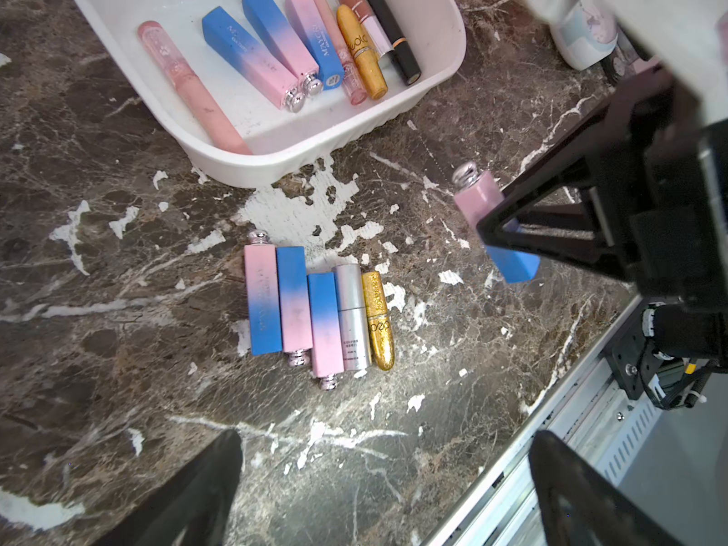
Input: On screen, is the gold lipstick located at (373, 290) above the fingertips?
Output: yes
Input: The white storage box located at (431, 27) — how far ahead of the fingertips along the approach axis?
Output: 27.5 centimeters
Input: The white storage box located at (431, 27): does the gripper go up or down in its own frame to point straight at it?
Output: up
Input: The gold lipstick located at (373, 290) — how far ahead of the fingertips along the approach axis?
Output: 14.8 centimeters
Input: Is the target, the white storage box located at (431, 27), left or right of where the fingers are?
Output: right
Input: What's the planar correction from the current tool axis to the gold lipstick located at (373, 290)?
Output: left: 1.0 centimeters; down: 3.4 centimeters
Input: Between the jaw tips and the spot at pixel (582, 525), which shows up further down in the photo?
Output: the spot at pixel (582, 525)
